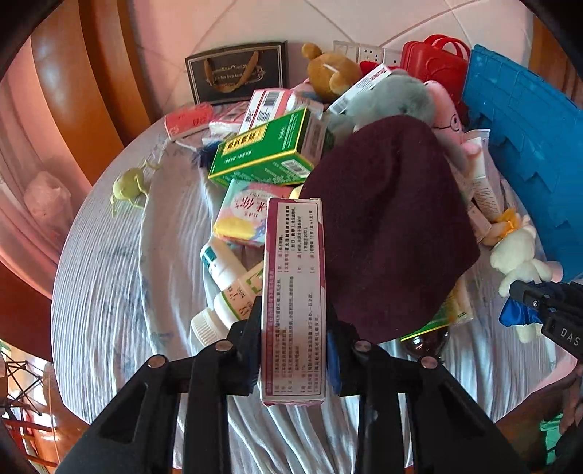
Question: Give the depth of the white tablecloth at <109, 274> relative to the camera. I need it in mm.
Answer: Approx. 246 millimeters.

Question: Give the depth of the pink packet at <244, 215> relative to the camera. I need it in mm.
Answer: Approx. 229 millimeters.

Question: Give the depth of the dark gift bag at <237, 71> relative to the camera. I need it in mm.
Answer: Approx. 447 millimeters.

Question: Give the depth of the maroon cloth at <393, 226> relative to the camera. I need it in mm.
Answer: Approx. 166 millimeters.

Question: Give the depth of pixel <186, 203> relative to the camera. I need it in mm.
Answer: Approx. 308 millimeters.

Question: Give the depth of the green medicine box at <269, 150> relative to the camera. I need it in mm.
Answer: Approx. 195 millimeters.

